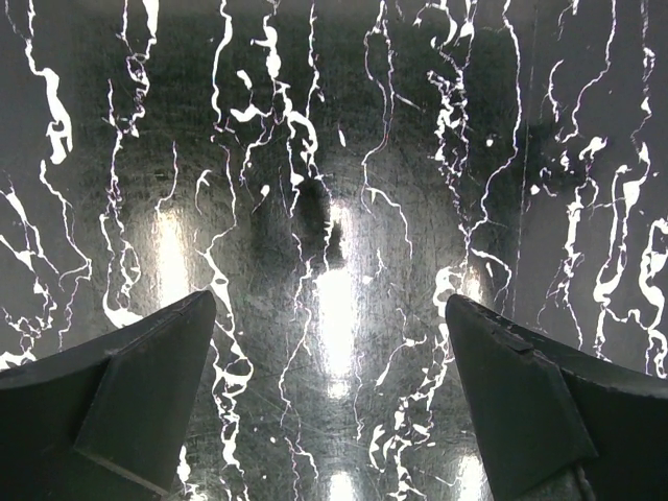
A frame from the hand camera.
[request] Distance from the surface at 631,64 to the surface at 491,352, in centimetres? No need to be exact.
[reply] 29cm.
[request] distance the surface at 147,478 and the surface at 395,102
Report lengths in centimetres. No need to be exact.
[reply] 24cm.
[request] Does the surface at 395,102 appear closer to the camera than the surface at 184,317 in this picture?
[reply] No.
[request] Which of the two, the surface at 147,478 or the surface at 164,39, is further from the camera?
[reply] The surface at 164,39.
